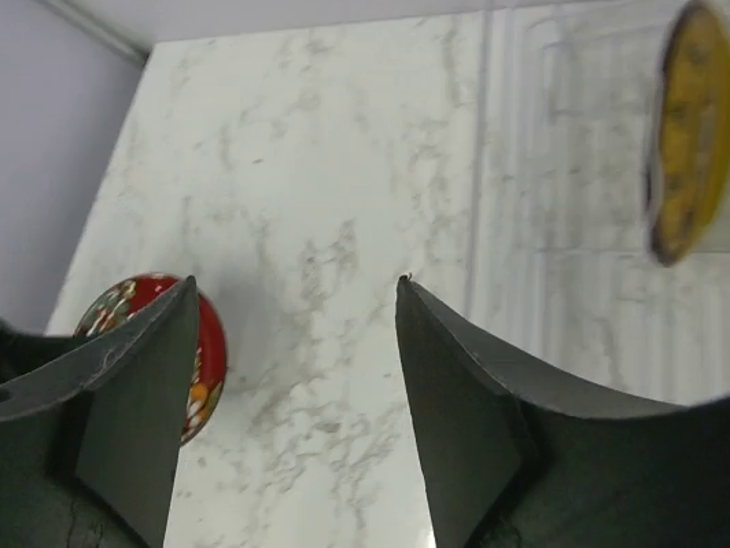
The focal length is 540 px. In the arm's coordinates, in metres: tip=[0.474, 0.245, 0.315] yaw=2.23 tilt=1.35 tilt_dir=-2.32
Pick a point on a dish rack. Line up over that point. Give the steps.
Dish rack: pixel (567, 283)
Spot straight below the gripper: (545, 394)
Gap right in the image ≈ 0.030 m
Gap up in the image ≈ 0.076 m
Image right, in the arm's axes = (cos(yaw), sin(yaw)) = (cos(2.23), sin(2.23)) = (-0.612, 0.790)
Image up, in the arm's axes = (-sin(yaw), cos(yaw)) = (-0.790, -0.612)
Move = gap right × image right + gap up × image up = 0.030 × (-0.612, 0.790) + 0.076 × (-0.790, -0.612) = (-0.078, -0.023) m
Goal = tip + move = (0.474, 0.245) + (-0.078, -0.023) = (0.396, 0.222) m
Length of the move = √((-0.078)² + (-0.023)²) = 0.081 m
Lined up before moving (within 0.02 m)? 0.081 ≥ 0.02, so no
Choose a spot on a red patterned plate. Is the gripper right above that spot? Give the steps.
Red patterned plate: pixel (133, 293)
Spot straight below the gripper: (545, 394)
Gap right in the image ≈ -0.316 m
Gap up in the image ≈ 0.101 m
Image right, in the arm's axes = (cos(yaw), sin(yaw)) = (cos(2.23), sin(2.23)) = (-0.612, 0.790)
Image up, in the arm's axes = (-sin(yaw), cos(yaw)) = (-0.790, -0.612)
Move = gap right × image right + gap up × image up = -0.316 × (-0.612, 0.790) + 0.101 × (-0.790, -0.612) = (0.114, -0.311) m
Goal = tip + move = (0.474, 0.245) + (0.114, -0.311) = (0.588, -0.066) m
Length of the move = √(0.114² + (-0.311)²) = 0.331 m
Lined up (within 0.02 m)? 0.331 ≥ 0.02, so no
